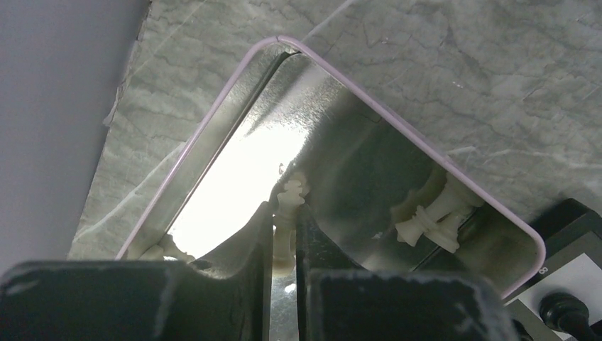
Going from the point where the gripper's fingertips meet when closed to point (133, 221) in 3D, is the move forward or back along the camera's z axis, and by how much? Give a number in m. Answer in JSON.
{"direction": "forward", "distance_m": 0.024}

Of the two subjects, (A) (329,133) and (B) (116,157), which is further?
(B) (116,157)

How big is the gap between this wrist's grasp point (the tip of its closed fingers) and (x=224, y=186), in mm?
35

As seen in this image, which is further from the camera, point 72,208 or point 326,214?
point 72,208

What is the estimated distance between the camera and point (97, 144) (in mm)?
169

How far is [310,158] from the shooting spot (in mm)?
146

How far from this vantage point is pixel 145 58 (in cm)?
14.5

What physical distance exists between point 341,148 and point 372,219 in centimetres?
3.9

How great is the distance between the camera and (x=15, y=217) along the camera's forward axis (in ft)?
0.55

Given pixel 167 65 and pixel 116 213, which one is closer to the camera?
pixel 167 65

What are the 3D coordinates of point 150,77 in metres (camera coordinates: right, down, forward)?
(-0.072, -0.046, 0.147)

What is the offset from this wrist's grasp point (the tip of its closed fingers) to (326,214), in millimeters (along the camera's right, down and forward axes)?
(19, 3, 3)

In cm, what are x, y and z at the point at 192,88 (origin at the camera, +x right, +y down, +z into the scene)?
(-5.2, -4.0, 14.6)

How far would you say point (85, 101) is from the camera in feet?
0.52

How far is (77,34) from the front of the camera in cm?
13.8

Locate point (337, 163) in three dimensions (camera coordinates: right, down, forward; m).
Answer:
(0.018, -0.004, 0.144)

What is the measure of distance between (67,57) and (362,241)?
0.17m

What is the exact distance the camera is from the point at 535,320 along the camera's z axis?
0.14 metres

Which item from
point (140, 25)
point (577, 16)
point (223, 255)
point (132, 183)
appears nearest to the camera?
point (223, 255)

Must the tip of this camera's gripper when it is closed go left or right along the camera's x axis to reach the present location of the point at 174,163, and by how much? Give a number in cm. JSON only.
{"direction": "left", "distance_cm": 5.3}

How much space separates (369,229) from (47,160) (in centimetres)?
17.2

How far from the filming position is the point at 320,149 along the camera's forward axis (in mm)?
144

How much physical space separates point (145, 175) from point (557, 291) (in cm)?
20.3

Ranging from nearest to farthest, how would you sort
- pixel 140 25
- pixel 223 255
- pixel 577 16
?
pixel 223 255
pixel 577 16
pixel 140 25

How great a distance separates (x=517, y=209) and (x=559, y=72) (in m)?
0.06

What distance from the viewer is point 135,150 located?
15.9 centimetres
